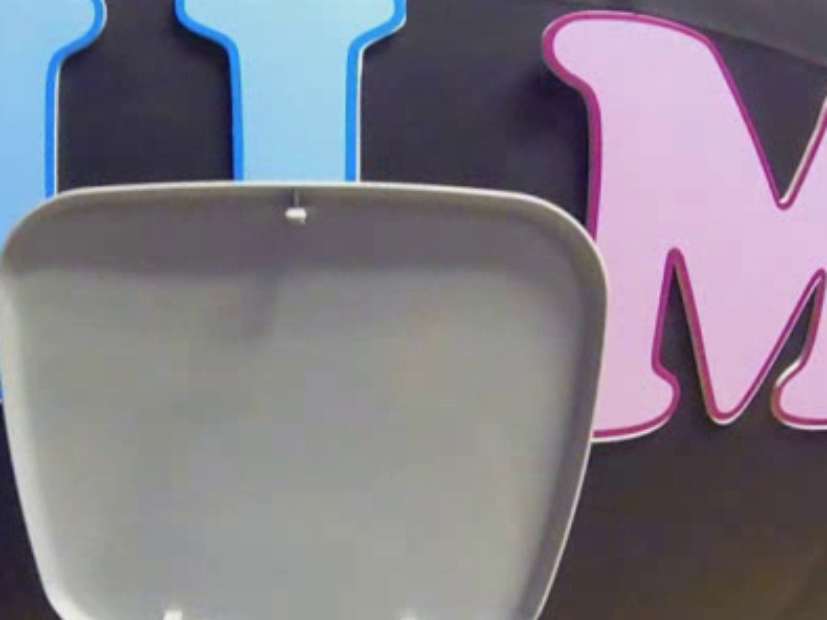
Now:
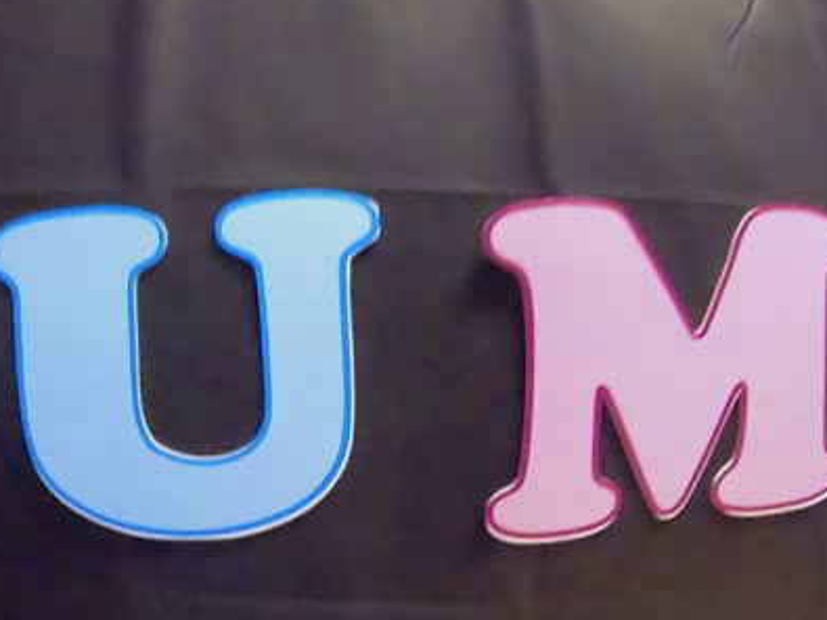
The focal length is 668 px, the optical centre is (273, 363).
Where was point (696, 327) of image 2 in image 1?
[781, 195]
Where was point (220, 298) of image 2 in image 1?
[177, 91]
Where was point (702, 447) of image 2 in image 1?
[772, 341]
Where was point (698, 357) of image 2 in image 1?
[781, 230]
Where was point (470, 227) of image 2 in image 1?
[523, 32]
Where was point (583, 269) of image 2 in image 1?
[662, 102]
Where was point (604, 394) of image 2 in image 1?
[676, 260]
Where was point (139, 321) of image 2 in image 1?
[60, 118]
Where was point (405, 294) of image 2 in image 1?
[430, 112]
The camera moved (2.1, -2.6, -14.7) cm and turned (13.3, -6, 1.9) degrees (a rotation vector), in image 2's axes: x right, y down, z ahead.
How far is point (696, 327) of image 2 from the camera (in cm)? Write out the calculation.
Match in image 1: (781, 195)
Lens distortion: too large to triangulate
Estimated depth ≈ 48.3 cm
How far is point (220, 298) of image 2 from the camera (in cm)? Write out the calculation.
Match in image 1: (177, 91)
Lens distortion: too large to triangulate
Estimated depth ≈ 53.2 cm
